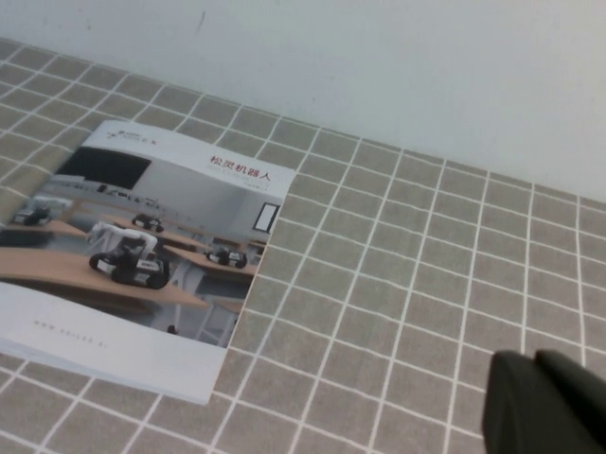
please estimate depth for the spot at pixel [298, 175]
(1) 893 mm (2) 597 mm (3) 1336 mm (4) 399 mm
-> 2
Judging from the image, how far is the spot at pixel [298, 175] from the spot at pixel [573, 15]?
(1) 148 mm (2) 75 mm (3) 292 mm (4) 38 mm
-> 3
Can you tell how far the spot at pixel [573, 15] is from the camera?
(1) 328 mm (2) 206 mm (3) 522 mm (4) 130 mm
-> 3
